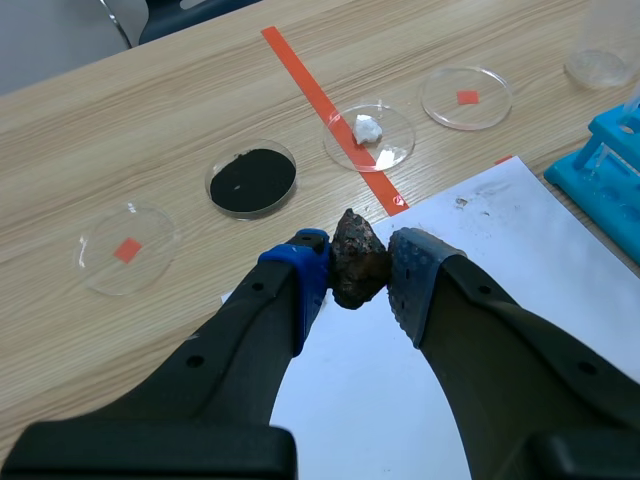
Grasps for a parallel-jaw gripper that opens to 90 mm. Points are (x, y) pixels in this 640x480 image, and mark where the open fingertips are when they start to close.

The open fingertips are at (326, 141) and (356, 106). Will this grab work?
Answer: No

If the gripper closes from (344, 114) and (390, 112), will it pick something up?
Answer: No

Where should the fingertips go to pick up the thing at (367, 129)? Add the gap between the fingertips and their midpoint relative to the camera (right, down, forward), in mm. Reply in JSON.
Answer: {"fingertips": [[343, 132], [391, 131]], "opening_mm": 48, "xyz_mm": [44, -116, 394]}

